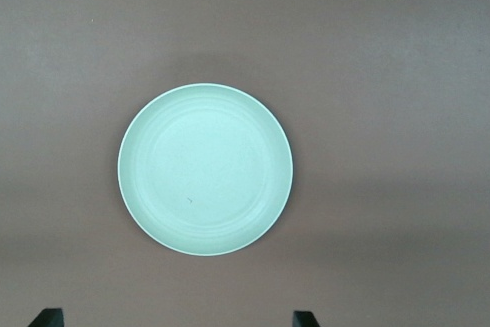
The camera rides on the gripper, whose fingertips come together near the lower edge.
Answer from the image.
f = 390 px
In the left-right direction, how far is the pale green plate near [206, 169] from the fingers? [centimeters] Estimate: 1.3 cm right.
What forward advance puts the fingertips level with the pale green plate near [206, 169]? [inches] 14.2 in from the fingertips.
